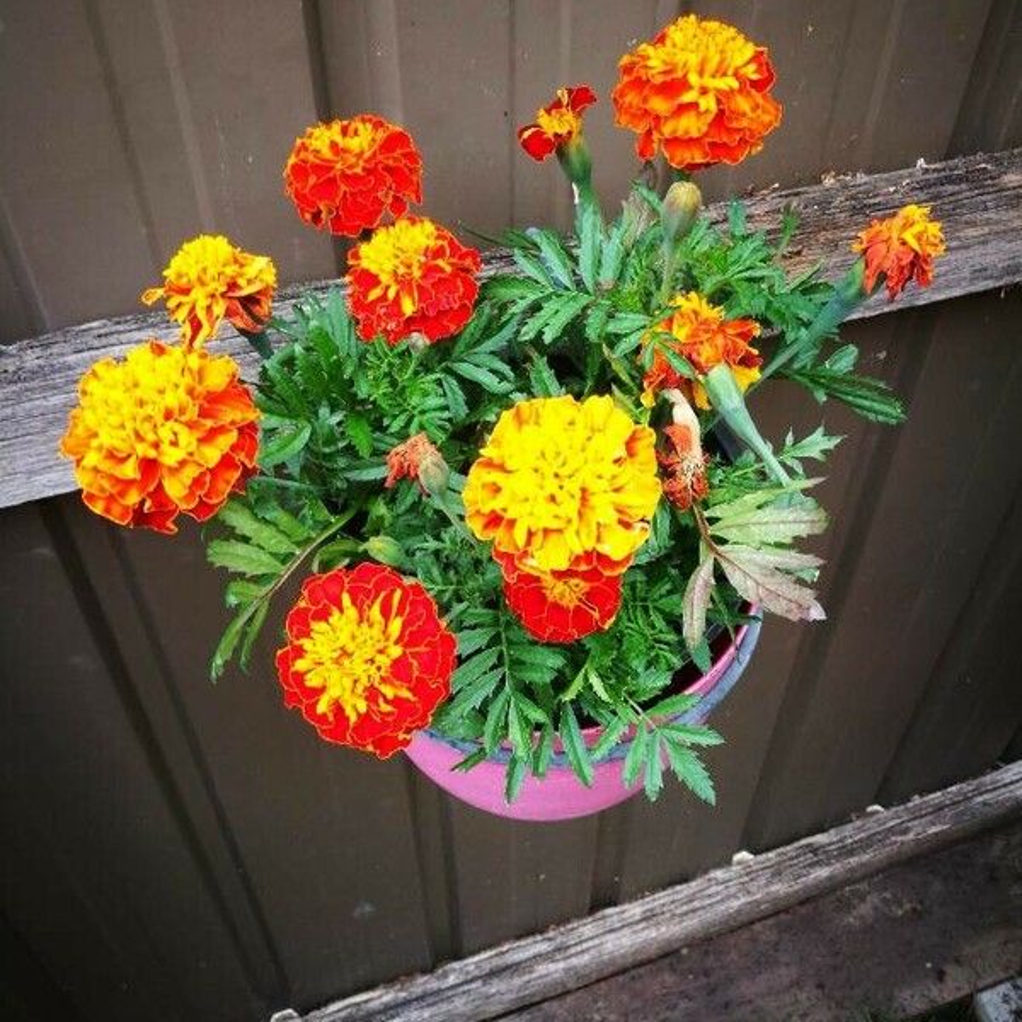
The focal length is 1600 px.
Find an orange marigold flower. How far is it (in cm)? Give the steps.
Location: (365, 658)
Edge pixels: (344, 568), (387, 755)
Apparent size = √((387 - 344)² + (755 - 568)²) = 192 px
Real size ≈ 5.5 cm
Distance from the camera = focal length · real size / apparent size = 1600 · 5.5 / 192 = 45.8 cm
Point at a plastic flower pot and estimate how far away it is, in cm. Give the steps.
Location: (559, 772)
Edge pixels: (457, 796), (753, 649)
Apparent size = √((753 - 457)² + (796 - 649)²) = 330 px
Real size ≈ 11.6 cm
Distance from the camera = focal length · real size / apparent size = 1600 · 11.6 / 330 = 56.2 cm
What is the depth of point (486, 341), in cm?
51.8
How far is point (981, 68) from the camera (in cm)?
63.6
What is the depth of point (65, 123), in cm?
53.1
